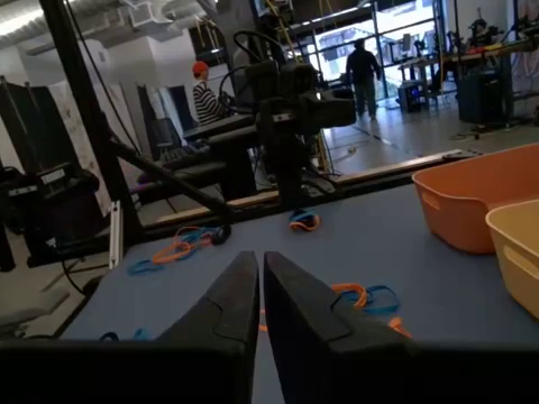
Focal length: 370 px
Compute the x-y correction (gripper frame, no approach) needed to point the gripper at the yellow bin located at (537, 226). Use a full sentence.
To line the gripper up with the yellow bin located at (537, 226) in its own frame, it should move 11.6 in right and 3.5 in down.
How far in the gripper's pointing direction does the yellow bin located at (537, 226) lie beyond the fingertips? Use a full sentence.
Measured along the approach axis, the fingertips are short of the yellow bin located at (537, 226) by 9.0 in.
